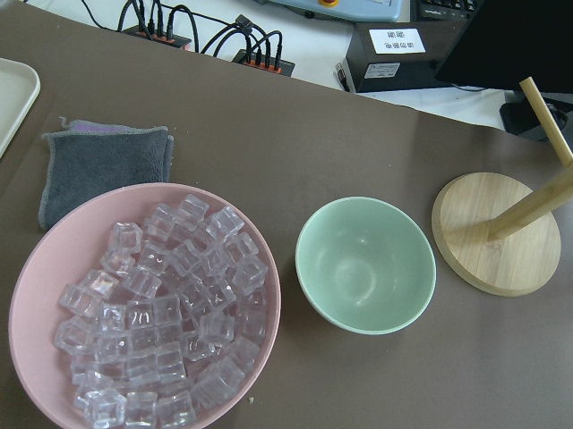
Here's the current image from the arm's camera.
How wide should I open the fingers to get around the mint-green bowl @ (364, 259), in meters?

0.134

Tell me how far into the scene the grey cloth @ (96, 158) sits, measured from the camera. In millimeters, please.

454

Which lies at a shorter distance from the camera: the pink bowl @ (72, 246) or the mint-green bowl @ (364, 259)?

pink bowl

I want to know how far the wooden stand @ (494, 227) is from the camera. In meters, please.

0.460

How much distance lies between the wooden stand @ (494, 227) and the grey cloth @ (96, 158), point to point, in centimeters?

44.6

